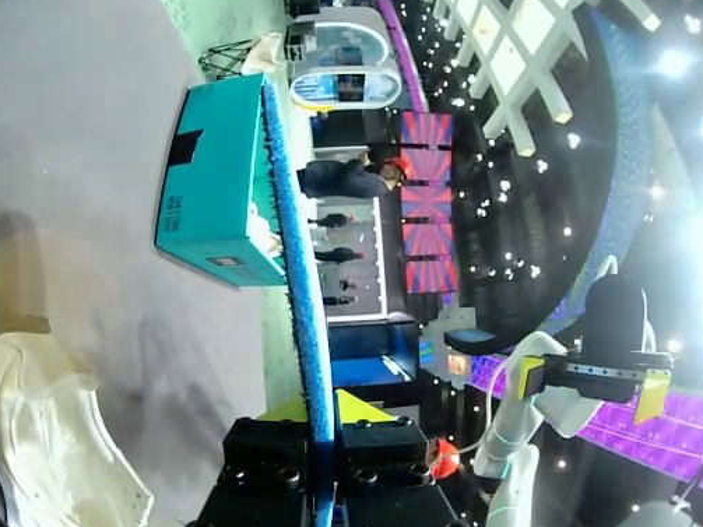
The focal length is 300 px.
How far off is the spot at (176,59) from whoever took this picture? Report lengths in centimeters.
The spot at (176,59) sits about 33.1 cm away.
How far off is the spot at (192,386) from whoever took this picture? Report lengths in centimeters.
The spot at (192,386) sits about 39.6 cm away.
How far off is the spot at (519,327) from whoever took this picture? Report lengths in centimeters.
The spot at (519,327) sits about 461.4 cm away.
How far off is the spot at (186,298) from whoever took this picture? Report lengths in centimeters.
The spot at (186,298) sits about 42.0 cm away.
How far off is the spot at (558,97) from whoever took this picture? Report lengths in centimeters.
The spot at (558,97) sits about 298.3 cm away.
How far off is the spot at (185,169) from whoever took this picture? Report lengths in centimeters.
The spot at (185,169) sits about 36.0 cm away.
